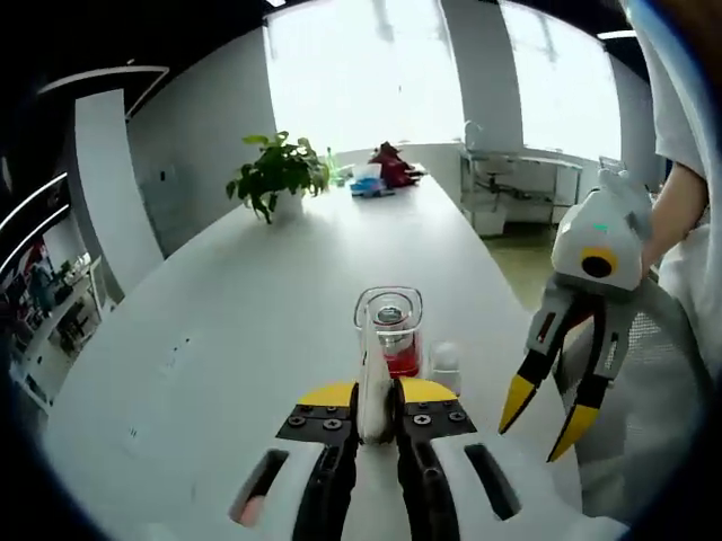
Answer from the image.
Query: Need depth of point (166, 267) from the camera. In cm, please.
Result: 70.7
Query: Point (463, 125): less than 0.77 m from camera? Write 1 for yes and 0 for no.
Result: 0
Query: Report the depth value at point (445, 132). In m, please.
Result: 1.952
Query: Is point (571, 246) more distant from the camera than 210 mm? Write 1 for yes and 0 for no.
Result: 0
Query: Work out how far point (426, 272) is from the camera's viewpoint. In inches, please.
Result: 17.6
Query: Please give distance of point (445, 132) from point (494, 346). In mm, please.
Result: 2288
